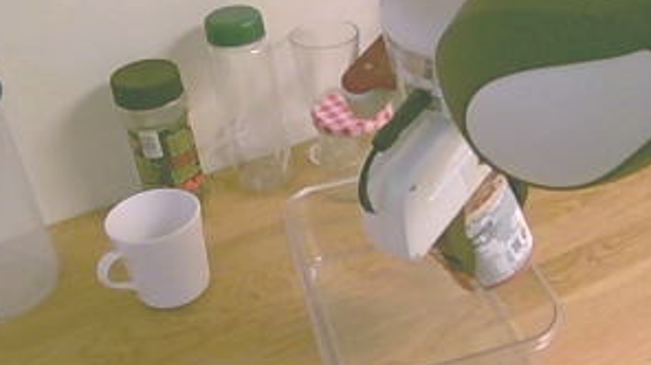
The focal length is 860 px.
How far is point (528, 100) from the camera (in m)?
0.335
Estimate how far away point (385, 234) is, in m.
0.521
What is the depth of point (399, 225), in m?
0.506
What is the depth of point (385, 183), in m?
0.490
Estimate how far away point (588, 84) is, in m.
0.324
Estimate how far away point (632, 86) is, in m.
0.320
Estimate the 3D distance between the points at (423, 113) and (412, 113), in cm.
0.8
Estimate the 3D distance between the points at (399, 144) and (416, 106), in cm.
2.3
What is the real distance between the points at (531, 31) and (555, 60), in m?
0.014
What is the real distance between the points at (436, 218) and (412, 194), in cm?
4.4
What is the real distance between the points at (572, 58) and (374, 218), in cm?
22.3
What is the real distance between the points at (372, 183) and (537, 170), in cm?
14.1
